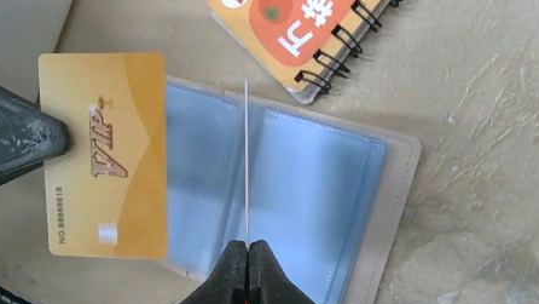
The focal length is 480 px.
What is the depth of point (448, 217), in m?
0.197
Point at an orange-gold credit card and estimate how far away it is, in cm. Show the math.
Pixel: (105, 188)
Endpoints: (102, 53), (104, 255)
Span in the image = sqrt((104 - 102)**2 + (255 - 53)**2) = 202 px
Physical span ~ 8.2 cm
Depth = focal length * physical span / span in the image = 480 * 8.2 / 202 = 19.5 cm
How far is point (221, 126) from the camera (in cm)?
24.1
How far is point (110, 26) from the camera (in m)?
0.284
